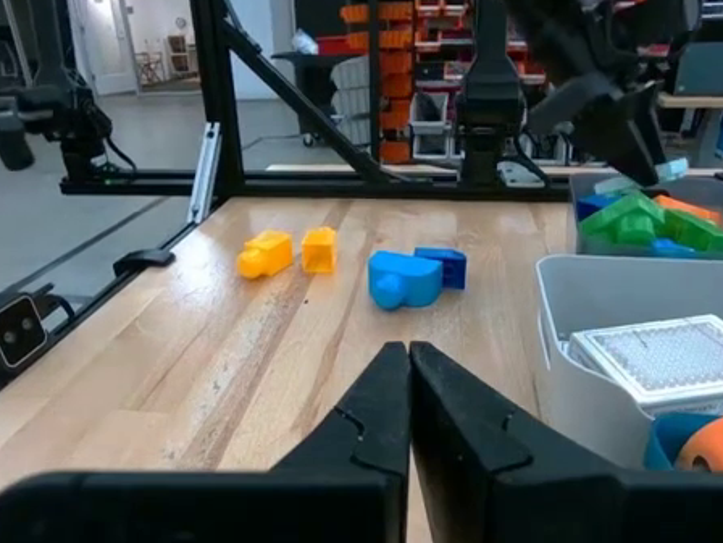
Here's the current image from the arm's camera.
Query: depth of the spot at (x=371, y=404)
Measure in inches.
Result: Around 2.9 in
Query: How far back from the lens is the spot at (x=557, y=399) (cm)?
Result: Around 27.9 cm
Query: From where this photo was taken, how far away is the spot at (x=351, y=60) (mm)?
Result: Around 2807 mm
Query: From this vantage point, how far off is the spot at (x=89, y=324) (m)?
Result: Around 0.452 m
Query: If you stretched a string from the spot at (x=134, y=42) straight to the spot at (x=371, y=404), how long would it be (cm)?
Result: Around 527.2 cm
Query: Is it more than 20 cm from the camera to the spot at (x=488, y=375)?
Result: Yes
